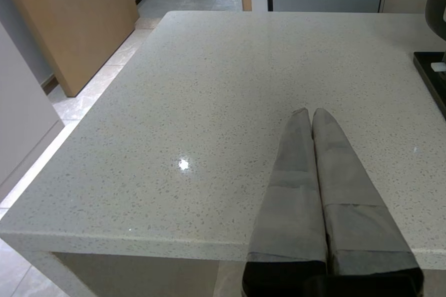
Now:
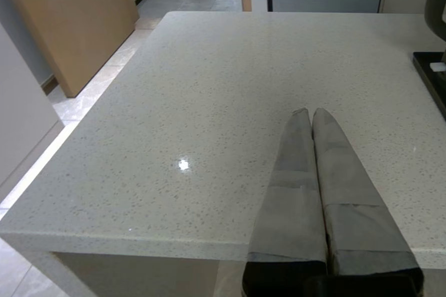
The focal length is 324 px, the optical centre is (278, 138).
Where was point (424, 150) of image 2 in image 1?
[424, 151]
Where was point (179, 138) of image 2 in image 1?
[179, 138]
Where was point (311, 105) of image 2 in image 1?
[312, 104]
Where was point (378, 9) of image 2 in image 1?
[378, 9]
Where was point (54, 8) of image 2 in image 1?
[54, 7]
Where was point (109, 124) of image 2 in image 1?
[109, 123]
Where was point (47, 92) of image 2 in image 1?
[47, 92]
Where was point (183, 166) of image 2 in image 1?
[183, 166]
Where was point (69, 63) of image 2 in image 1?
[69, 63]
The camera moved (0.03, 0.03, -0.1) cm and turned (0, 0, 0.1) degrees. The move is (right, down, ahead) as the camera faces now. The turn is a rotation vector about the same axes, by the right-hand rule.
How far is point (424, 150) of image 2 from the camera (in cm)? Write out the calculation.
Same point in image 1: (424, 151)
Lens distortion: small
Without the rotation = (424, 151) rotated by (0, 0, -0.1) degrees = (424, 151)
Shift in y = 151 − 150 = 1 px, too small to triangulate
Depth ≈ 42.9 cm
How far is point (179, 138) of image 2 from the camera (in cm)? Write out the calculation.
Same point in image 1: (179, 138)
Lens distortion: small
Without the rotation = (179, 138) rotated by (0, 0, -0.1) degrees = (179, 138)
Shift in x = 179 − 179 = 0 px, too small to triangulate
Depth ≈ 45.1 cm
